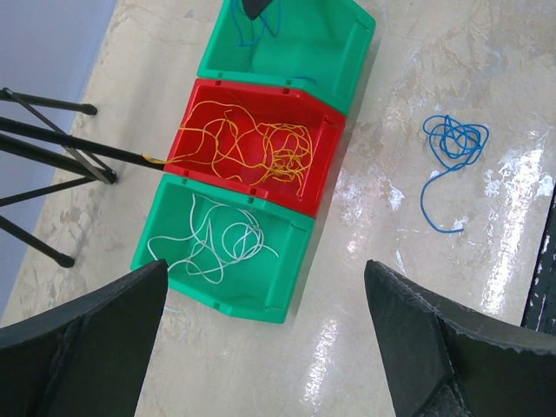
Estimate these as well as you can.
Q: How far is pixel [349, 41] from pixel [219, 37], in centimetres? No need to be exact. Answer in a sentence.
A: From pixel [349, 41] to pixel [219, 37] it is 16 centimetres.
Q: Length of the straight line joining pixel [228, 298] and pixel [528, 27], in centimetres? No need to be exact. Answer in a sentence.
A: The segment joining pixel [228, 298] and pixel [528, 27] has a length of 43 centimetres.
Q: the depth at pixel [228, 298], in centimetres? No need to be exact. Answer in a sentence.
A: The distance between the lens and pixel [228, 298] is 36 centimetres.
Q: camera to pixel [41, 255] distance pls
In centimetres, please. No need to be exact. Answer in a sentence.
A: In camera coordinates, pixel [41, 255] has a depth of 56 centimetres.
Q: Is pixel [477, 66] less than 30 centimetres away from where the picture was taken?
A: no
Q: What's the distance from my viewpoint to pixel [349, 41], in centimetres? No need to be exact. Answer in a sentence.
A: From the lens, pixel [349, 41] is about 38 centimetres away.
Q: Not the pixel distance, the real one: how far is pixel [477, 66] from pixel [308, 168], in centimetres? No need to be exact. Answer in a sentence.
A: A straight line from pixel [477, 66] to pixel [308, 168] would be 22 centimetres long.
